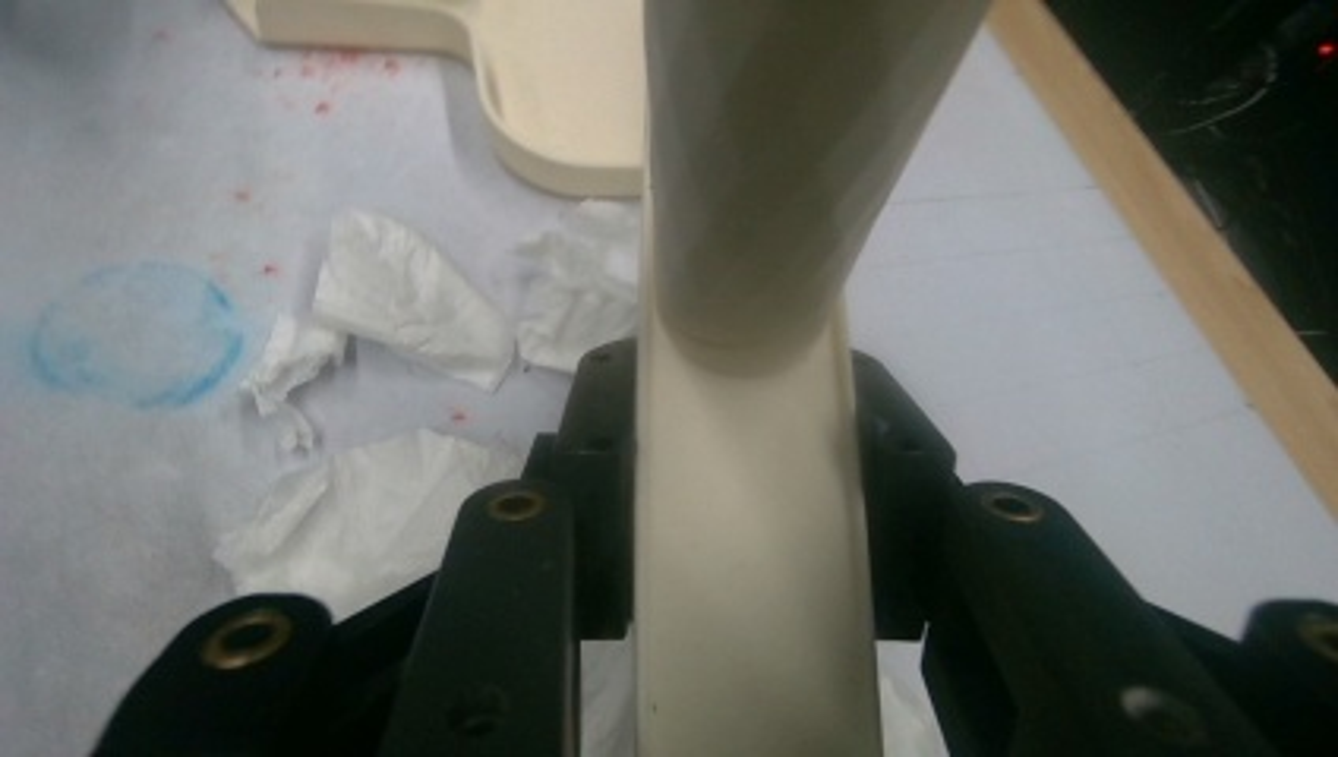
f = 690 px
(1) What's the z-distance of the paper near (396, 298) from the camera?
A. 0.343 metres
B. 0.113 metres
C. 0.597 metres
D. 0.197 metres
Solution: D.
